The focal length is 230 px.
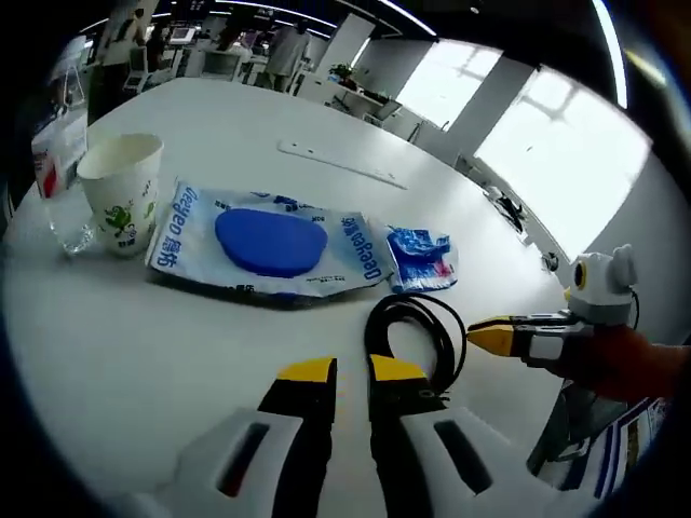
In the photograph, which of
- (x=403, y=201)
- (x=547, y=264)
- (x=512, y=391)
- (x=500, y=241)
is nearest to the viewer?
(x=512, y=391)

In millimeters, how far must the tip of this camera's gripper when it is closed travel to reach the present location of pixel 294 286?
73

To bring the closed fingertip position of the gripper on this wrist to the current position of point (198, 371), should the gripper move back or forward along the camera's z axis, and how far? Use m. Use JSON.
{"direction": "back", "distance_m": 0.018}

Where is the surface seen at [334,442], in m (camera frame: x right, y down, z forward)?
(-0.012, 0.124, 0.115)

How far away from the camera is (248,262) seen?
166 mm

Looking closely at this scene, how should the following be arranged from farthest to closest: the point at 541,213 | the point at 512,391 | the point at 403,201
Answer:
the point at 541,213 → the point at 403,201 → the point at 512,391

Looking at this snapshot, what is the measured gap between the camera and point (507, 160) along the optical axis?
2042 mm

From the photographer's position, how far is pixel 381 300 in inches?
8.37

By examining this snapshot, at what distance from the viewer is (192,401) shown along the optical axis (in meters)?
0.09

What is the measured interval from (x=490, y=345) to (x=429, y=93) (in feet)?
13.84

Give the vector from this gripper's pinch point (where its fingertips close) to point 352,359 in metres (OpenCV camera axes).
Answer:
(0.002, 0.030, 0.043)

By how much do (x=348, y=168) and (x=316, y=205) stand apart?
0.17 meters

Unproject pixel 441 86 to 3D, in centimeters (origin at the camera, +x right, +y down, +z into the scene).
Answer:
(146.3, -282.8, 278.2)

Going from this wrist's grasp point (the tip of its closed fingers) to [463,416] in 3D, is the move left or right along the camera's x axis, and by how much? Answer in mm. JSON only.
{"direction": "right", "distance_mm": 38}

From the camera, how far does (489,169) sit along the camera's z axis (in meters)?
2.24

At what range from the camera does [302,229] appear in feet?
0.72

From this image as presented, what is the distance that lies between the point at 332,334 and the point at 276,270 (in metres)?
0.07

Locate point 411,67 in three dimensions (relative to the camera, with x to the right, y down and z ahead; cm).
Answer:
(116.2, -373.1, 320.0)

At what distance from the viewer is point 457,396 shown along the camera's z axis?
0.596ft

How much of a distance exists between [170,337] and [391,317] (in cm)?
18.6

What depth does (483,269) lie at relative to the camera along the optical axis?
410 millimetres

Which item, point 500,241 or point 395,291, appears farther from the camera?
point 500,241

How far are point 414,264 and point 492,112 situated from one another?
10.218ft

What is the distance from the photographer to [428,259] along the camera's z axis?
0.978 feet

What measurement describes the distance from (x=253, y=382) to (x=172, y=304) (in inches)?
3.15

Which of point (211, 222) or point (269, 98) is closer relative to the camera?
point (211, 222)

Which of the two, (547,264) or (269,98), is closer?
(269,98)
